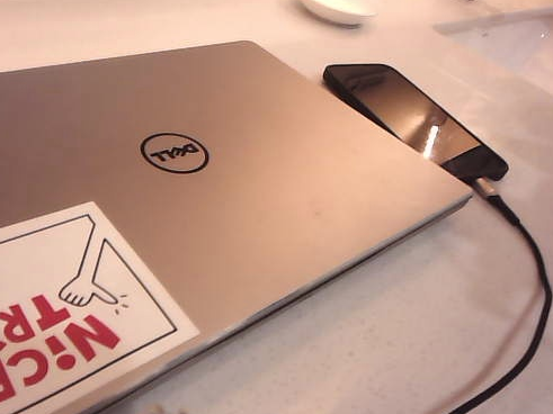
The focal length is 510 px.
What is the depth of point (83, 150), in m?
0.282
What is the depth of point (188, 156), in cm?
29.8
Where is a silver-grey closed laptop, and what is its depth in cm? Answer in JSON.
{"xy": [128, 216], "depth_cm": 25.1}
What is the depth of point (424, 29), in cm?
63.2
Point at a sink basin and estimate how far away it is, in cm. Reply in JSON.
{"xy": [523, 33], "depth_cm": 74.7}
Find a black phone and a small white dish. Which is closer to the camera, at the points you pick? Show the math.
Black phone: pixel (416, 120), depth ≈ 41.7 cm
Small white dish: pixel (338, 1), depth ≈ 61.5 cm
Comparison: 41.7 < 61.5
Closer to the camera: black phone
